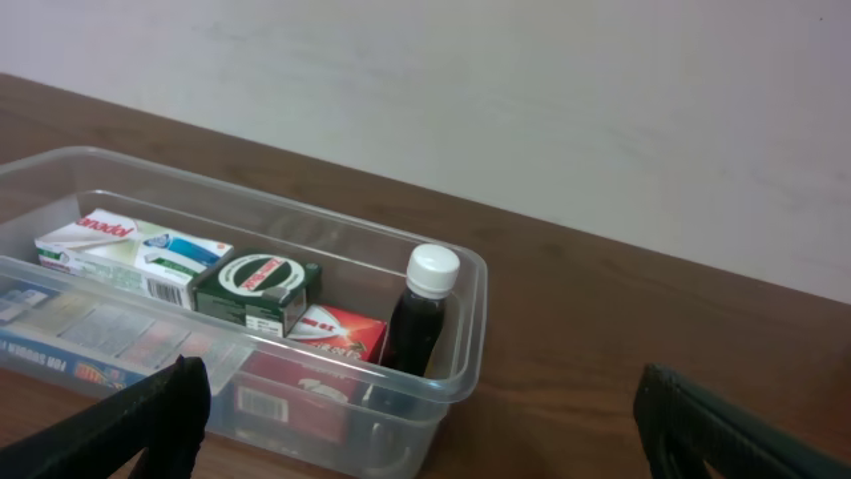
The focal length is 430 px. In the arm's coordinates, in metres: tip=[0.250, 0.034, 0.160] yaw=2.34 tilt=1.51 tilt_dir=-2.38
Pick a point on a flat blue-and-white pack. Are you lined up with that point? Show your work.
Flat blue-and-white pack: at (80, 338)
Where the gripper would land if lowered straight down: below the image
Gap right in the image ≈ -0.190 m
Gap up in the image ≈ 0.129 m
Image right, in the arm's axes = (cos(yaw), sin(yaw)) = (cos(2.34), sin(2.34)) = (-0.696, 0.718)
Image up, in the arm's axes = (-sin(yaw), cos(yaw)) = (-0.718, -0.696)
Move = gap right · image right + gap up · image up = -0.190 · (-0.696, 0.718) + 0.129 · (-0.718, -0.696) = (0.040, -0.226) m
New position = tip + move = (0.250, 0.034) + (0.040, -0.226) = (0.290, -0.192) m
Length of the move = √(0.040² + (-0.226)²) = 0.230 m
Lined up (within 0.02 m)? 0.230 ≥ 0.02, so no
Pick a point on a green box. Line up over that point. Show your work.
Green box: at (259, 288)
Where the gripper would land if lowered straight down: below the image
Gap right in the image ≈ -0.093 m
Gap up in the image ≈ 0.164 m
Image right, in the arm's axes = (cos(yaw), sin(yaw)) = (cos(2.34), sin(2.34)) = (-0.696, 0.718)
Image up, in the arm's axes = (-sin(yaw), cos(yaw)) = (-0.718, -0.696)
Move = gap right · image right + gap up · image up = -0.093 · (-0.696, 0.718) + 0.164 · (-0.718, -0.696) = (-0.053, -0.181) m
New position = tip + move = (0.250, 0.034) + (-0.053, -0.181) = (0.197, -0.147) m
Length of the move = √((-0.053)² + (-0.181)²) = 0.189 m
Already lined up (within 0.02 m)? 0.189 ≥ 0.02, so no
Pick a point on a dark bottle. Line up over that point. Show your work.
Dark bottle: at (419, 319)
Where the gripper would land if lowered straight down: below the image
Gap right in the image ≈ 0.011 m
Gap up in the image ≈ 0.138 m
Image right, in the arm's axes = (cos(yaw), sin(yaw)) = (cos(2.34), sin(2.34)) = (-0.696, 0.718)
Image up, in the arm's axes = (-sin(yaw), cos(yaw)) = (-0.718, -0.696)
Move = gap right · image right + gap up · image up = 0.011 · (-0.696, 0.718) + 0.138 · (-0.718, -0.696) = (-0.107, -0.088) m
New position = tip + move = (0.250, 0.034) + (-0.107, -0.088) = (0.143, -0.054) m
Length of the move = √((-0.107)² + (-0.088)²) = 0.139 m
Already lined up (within 0.02 m)? 0.139 ≥ 0.02, so no
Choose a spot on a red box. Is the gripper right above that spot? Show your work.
Red box: at (333, 331)
Where the gripper would land if lowered straight down: below the image
Gap right in the image ≈ -0.042 m
Gap up in the image ≈ 0.158 m
Image right, in the arm's axes = (cos(yaw), sin(yaw)) = (cos(2.34), sin(2.34)) = (-0.696, 0.718)
Image up, in the arm's axes = (-sin(yaw), cos(yaw)) = (-0.718, -0.696)
Move = gap right · image right + gap up · image up = -0.042 · (-0.696, 0.718) + 0.158 · (-0.718, -0.696) = (-0.084, -0.140) m
New position = tip + move = (0.250, 0.034) + (-0.084, -0.140) = (0.166, -0.106) m
Length of the move = √((-0.084)² + (-0.140)²) = 0.163 m
Lined up (within 0.02 m)? 0.163 ≥ 0.02, so no
